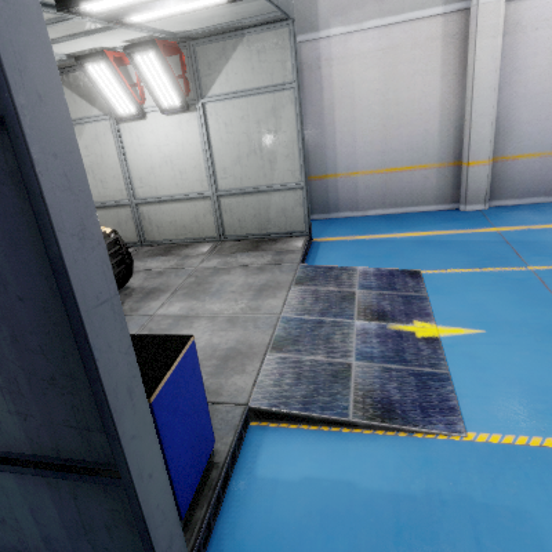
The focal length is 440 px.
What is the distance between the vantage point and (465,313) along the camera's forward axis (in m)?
6.19

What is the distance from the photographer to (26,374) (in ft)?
6.98

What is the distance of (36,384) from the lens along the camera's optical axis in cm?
214

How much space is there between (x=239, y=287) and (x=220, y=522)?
4.27 meters

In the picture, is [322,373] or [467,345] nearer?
[322,373]

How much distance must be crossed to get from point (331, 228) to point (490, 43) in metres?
4.62

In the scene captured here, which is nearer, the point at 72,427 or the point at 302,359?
the point at 72,427

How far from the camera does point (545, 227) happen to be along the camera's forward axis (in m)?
9.01

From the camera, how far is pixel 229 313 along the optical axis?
6.42 meters

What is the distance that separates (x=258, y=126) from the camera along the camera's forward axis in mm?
8934

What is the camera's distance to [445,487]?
11.9 feet

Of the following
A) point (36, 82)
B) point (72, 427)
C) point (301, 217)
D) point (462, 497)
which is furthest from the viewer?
point (301, 217)

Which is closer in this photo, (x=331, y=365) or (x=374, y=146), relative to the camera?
(x=331, y=365)

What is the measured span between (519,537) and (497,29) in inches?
363

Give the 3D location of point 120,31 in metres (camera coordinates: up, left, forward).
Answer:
(3.72, 2.39, 6.63)

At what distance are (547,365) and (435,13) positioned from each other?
7624 mm

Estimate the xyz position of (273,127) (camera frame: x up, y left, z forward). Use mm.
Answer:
(2917, 96, 8896)

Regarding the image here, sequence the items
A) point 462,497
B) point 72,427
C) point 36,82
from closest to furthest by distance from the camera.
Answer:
point 36,82 < point 72,427 < point 462,497

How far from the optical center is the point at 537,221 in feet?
30.7

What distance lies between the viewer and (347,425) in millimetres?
4300

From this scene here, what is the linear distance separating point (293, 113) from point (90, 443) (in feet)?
25.4

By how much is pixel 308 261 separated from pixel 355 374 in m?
3.99

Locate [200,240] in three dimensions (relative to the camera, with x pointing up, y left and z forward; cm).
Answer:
(80, 177, 1004)
